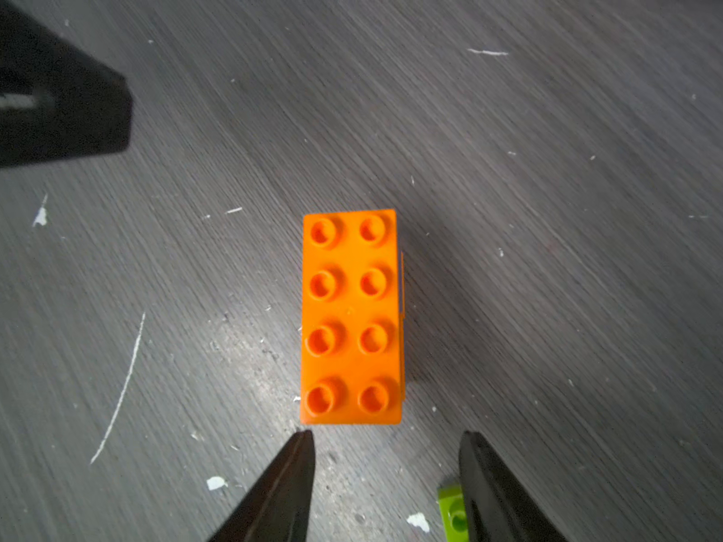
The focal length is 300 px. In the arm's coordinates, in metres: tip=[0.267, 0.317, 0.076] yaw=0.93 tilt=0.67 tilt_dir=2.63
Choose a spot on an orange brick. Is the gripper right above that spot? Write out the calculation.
Orange brick: pixel (352, 362)
Spot straight below the gripper: (409, 407)
Offset right in the image ≈ -0.013 m
Offset up in the image ≈ 0.024 m
Image right, in the arm's axes = (cos(yaw), sin(yaw)) = (cos(0.93), sin(0.93)) = (0.598, 0.802)
Image up, in the arm's axes = (-sin(yaw), cos(yaw)) = (-0.802, 0.598)
Move = offset right × image right + offset up × image up = -0.013 × (0.598, 0.802) + 0.024 × (-0.802, 0.598) = (-0.027, 0.004) m
New position = tip + move = (0.267, 0.317) + (-0.027, 0.004) = (0.240, 0.321) m
Length of the move = √((-0.027)² + 0.004²) = 0.027 m
Lined up (within 0.02 m)? 0.027 ≥ 0.02, so no
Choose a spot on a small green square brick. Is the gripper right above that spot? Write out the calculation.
Small green square brick: pixel (452, 505)
Spot straight below the gripper: (409, 407)
Offset right in the image ≈ 0.020 m
Offset up in the image ≈ -0.036 m
Image right, in the arm's axes = (cos(yaw), sin(yaw)) = (cos(0.93), sin(0.93)) = (0.598, 0.802)
Image up, in the arm's axes = (-sin(yaw), cos(yaw)) = (-0.802, 0.598)
Move = offset right × image right + offset up × image up = 0.020 × (0.598, 0.802) + (-0.036) × (-0.802, 0.598) = (0.041, -0.005) m
New position = tip + move = (0.267, 0.317) + (0.041, -0.005) = (0.308, 0.312) m
Length of the move = √(0.041² + (-0.005)²) = 0.041 m
Lined up (within 0.02 m)? 0.041 ≥ 0.02, so no
